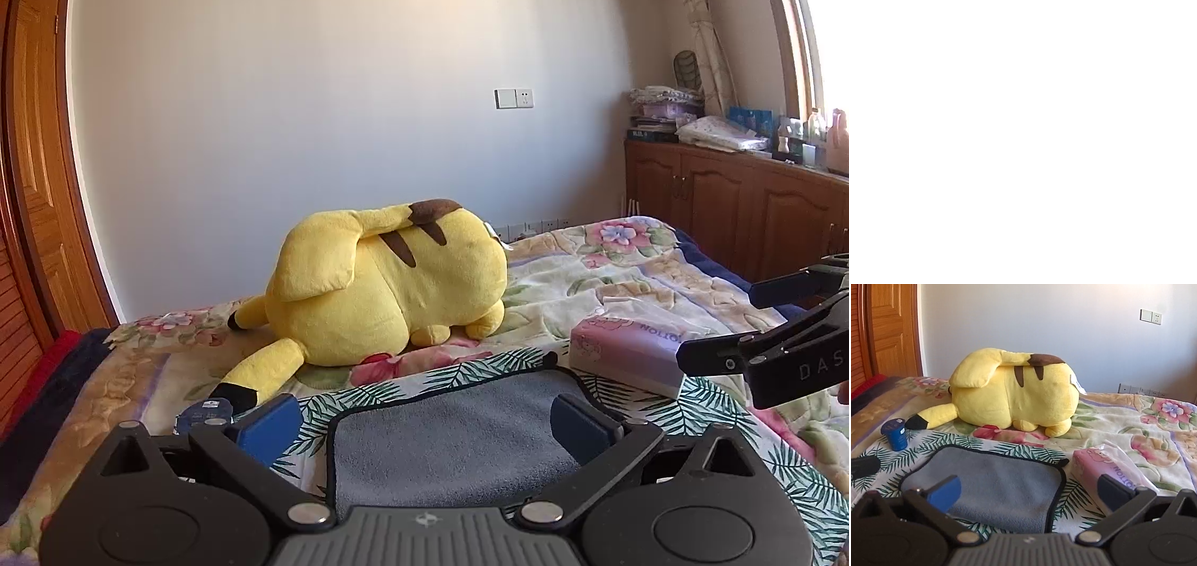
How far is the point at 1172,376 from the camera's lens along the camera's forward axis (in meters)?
1.269

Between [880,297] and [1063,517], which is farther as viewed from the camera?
[880,297]

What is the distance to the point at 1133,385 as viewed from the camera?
1.407 metres

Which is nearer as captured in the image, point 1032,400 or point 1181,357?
point 1032,400

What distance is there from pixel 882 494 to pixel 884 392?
0.579m

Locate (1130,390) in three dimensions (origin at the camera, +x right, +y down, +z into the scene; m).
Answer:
(0.815, -0.269, 1.431)

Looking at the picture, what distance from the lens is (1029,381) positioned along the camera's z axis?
553mm

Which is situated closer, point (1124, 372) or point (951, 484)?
point (951, 484)

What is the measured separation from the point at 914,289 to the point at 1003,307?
871 mm

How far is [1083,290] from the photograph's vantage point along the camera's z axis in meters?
1.187

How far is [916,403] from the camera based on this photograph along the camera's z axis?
2.331 feet

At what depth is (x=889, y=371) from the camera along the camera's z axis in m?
1.356

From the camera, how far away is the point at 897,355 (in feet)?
4.647

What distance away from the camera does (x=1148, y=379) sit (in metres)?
1.349

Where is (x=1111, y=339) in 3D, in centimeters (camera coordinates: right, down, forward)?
(62.0, -61.1, 130.2)

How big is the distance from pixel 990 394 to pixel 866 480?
393 mm

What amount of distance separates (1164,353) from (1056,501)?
1.476 m

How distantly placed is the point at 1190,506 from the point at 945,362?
193.3 cm

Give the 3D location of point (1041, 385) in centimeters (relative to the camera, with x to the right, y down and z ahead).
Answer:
(4.7, -10.3, 53.9)

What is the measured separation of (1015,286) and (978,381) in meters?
1.166

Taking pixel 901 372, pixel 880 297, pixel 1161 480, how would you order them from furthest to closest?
pixel 901 372, pixel 880 297, pixel 1161 480

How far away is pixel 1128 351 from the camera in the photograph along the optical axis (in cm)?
130.2

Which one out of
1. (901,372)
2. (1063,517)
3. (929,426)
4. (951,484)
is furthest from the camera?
(901,372)
